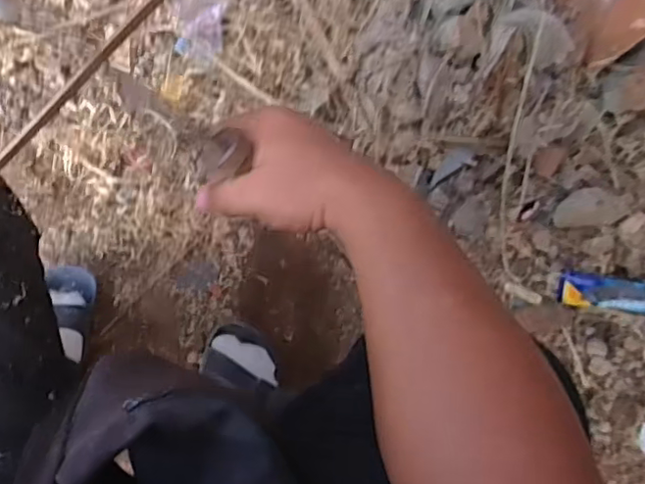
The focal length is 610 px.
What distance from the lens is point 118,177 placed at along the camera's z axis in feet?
2.588

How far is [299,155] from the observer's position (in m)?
0.409

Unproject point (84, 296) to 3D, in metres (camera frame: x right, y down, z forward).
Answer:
(-0.298, 0.067, 0.716)

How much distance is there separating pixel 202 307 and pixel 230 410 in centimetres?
48.7

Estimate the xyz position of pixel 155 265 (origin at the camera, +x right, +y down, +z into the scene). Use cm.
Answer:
(-22.2, 3.1, 77.8)

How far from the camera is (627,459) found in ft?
3.072

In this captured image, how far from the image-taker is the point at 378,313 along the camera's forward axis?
36.8 centimetres

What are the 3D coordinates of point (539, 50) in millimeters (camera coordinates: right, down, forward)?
(280, -250, 943)

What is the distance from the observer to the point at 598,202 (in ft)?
3.144

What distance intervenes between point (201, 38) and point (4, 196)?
0.525 metres

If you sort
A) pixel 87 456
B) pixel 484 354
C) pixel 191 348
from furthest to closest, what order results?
1. pixel 191 348
2. pixel 484 354
3. pixel 87 456

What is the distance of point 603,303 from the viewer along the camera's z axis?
0.969m

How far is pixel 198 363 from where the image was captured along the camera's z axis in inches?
29.77

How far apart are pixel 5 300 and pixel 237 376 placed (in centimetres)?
39.8

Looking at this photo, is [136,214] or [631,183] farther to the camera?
[631,183]

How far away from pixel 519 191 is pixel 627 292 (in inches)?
8.30

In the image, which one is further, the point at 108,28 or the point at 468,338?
the point at 108,28

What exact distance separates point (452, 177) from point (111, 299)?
0.528m

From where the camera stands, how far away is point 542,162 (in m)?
0.984

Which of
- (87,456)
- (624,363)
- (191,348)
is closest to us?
(87,456)

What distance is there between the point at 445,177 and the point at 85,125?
1.657ft

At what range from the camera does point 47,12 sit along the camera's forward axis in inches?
31.27
